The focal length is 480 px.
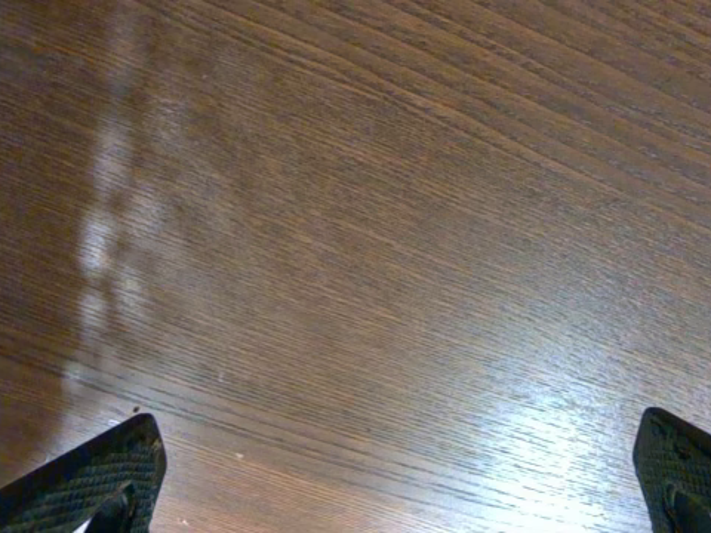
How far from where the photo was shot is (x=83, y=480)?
0.08 m

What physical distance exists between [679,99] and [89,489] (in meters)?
0.17

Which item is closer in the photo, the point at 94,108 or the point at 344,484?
the point at 94,108

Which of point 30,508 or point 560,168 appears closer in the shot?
point 30,508

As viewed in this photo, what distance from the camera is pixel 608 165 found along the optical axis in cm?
15.0

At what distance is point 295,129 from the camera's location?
0.16 m

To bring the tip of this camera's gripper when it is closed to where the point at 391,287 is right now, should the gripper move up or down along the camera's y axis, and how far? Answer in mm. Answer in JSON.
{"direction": "up", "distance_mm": 26}

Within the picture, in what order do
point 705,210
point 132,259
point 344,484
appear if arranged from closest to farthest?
point 705,210 → point 132,259 → point 344,484

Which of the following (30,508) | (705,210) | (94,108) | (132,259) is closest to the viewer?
(30,508)

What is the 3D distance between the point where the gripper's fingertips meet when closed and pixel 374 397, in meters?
0.11

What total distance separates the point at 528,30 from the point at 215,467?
0.754ft

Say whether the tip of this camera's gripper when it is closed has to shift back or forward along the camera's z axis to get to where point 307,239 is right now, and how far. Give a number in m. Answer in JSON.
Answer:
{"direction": "forward", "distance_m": 0.085}

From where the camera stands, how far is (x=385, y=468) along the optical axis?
223mm

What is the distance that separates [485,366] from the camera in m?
0.19

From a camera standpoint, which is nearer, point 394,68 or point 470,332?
point 394,68

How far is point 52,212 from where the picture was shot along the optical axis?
194 millimetres

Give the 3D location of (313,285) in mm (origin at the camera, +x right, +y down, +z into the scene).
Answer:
(-16, 7, 188)

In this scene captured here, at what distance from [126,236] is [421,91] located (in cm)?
12.4

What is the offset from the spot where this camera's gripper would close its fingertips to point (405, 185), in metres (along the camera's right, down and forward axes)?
(0.009, -0.062, 0.070)

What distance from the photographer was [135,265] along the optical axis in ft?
0.65

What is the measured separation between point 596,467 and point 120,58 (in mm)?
244

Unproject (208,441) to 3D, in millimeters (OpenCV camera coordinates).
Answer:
(-69, 83, 233)

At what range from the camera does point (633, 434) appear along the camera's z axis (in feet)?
0.63

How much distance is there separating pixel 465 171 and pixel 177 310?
0.421ft

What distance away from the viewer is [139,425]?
92 mm

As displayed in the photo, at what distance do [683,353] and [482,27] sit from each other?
14.1 cm

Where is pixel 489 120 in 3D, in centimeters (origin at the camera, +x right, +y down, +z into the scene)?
(4.3, -4.7, 15.1)
